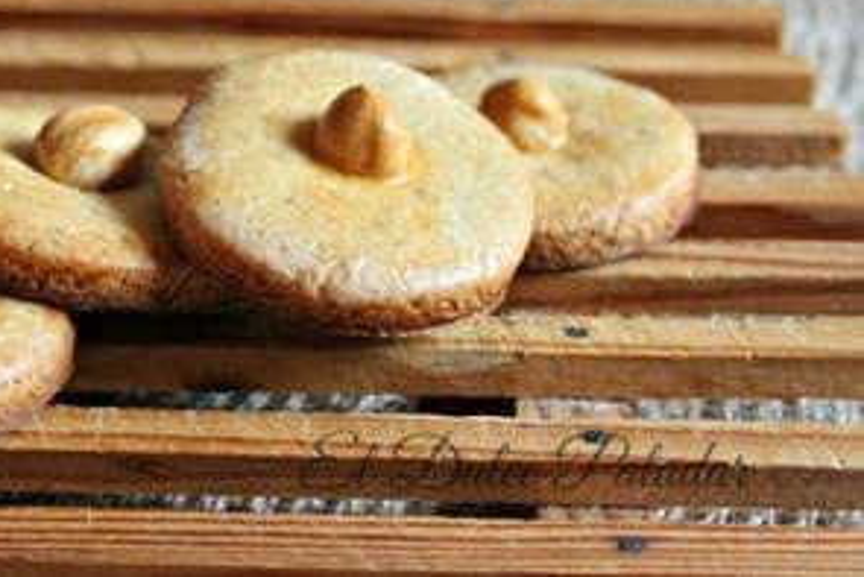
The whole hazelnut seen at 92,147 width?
Roughly 16 mm.
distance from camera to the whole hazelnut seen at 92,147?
About 449 mm.
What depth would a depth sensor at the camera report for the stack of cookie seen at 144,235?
It's 439 mm away.
